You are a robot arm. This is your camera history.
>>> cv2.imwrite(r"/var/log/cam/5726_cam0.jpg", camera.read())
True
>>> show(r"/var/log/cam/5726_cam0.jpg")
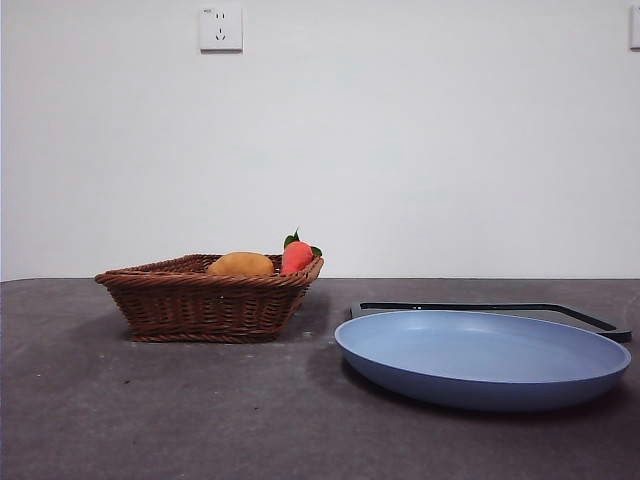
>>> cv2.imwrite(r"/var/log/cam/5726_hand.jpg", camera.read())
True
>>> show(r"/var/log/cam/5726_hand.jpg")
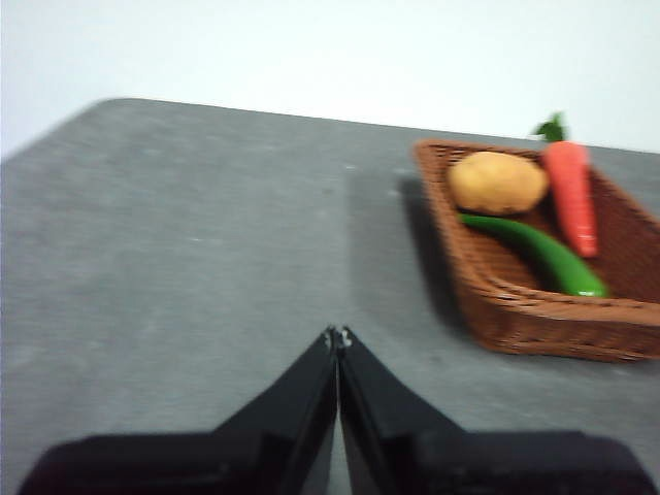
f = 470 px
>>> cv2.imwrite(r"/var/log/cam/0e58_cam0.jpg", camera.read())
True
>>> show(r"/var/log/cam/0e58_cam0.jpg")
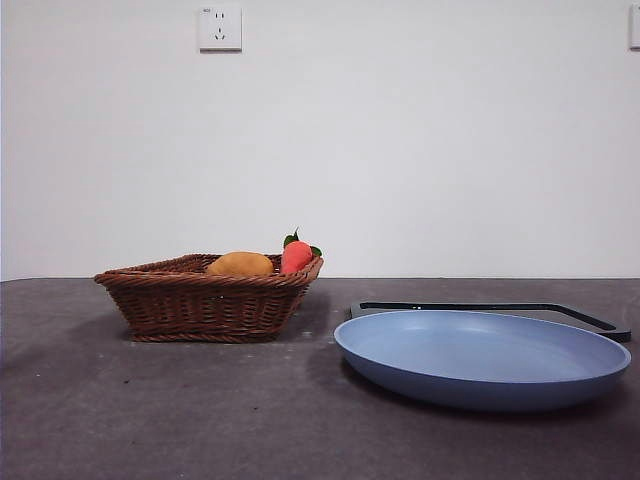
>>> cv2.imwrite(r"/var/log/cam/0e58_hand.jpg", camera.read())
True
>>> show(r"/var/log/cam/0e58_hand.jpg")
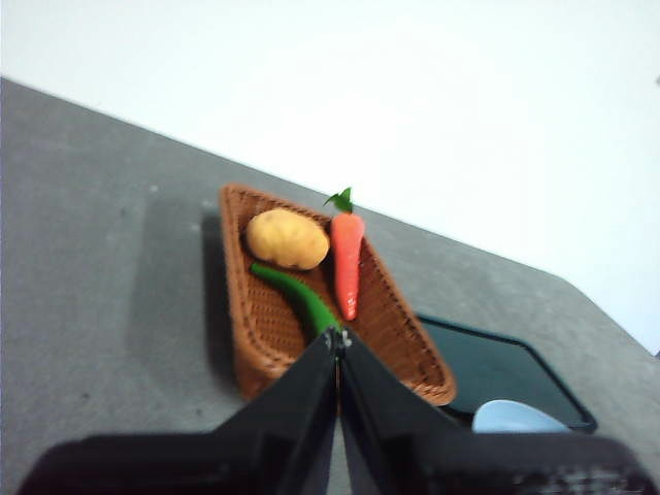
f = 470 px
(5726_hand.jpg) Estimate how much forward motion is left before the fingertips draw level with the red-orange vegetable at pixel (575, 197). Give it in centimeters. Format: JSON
{"value_cm": 32.3}
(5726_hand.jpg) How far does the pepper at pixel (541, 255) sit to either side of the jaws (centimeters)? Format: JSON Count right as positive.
{"right_cm": 16.3}
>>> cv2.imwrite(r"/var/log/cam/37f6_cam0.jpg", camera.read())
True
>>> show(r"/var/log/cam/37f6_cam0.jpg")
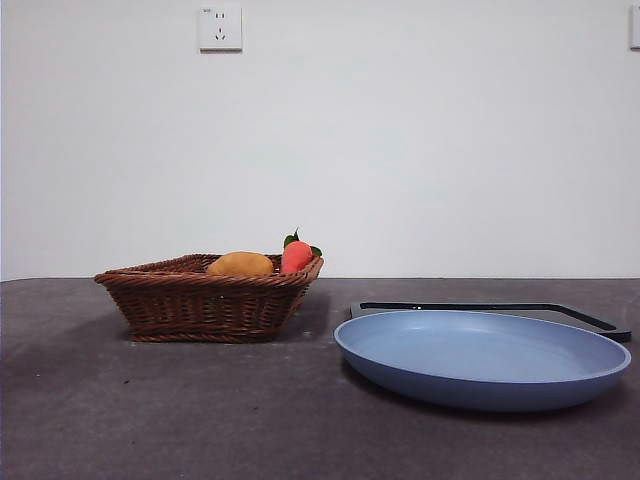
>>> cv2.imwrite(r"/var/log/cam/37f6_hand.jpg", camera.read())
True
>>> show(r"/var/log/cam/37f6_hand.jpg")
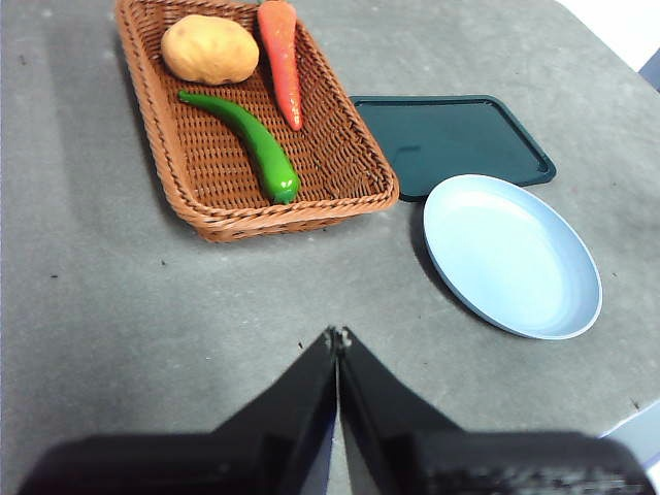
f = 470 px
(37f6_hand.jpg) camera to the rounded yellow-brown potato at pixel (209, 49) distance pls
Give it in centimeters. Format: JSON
{"value_cm": 44.4}
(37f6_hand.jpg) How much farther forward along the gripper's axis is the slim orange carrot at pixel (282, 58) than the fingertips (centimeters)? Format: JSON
{"value_cm": 40.2}
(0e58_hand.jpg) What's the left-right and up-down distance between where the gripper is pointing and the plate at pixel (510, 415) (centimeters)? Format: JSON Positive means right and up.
{"right_cm": 17.8, "up_cm": -26.1}
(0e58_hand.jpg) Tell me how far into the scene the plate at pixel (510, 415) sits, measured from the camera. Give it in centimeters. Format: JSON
{"value_cm": 48.7}
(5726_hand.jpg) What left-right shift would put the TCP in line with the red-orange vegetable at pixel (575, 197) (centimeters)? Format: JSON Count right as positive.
{"right_cm": 22.6}
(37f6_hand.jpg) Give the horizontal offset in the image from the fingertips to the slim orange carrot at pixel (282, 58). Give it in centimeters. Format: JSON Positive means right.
{"right_cm": -5.7}
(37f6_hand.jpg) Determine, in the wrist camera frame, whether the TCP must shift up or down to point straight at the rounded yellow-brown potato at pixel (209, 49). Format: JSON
{"value": "up"}
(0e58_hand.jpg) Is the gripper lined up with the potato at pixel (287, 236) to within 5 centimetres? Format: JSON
{"value": false}
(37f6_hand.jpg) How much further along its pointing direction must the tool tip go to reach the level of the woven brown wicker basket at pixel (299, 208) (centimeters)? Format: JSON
{"value_cm": 22.9}
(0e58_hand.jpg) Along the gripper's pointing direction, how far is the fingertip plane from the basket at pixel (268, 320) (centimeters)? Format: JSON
{"value_cm": 26.9}
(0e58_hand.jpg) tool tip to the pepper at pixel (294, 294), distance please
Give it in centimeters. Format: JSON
{"value_cm": 33.1}
